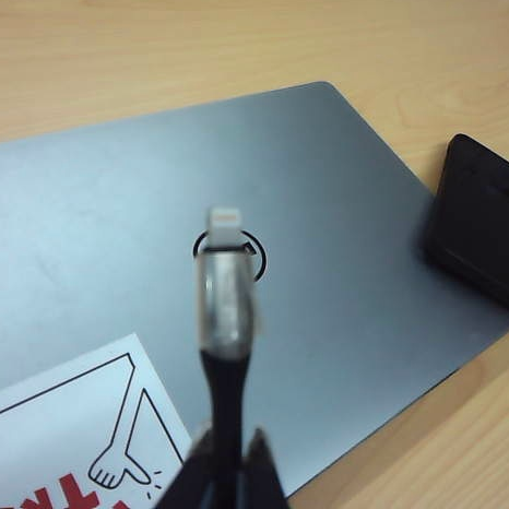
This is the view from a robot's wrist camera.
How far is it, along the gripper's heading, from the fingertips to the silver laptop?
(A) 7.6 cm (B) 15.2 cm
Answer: (B)
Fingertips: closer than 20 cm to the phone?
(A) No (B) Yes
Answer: (A)
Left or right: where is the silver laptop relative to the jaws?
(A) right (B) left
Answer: (B)
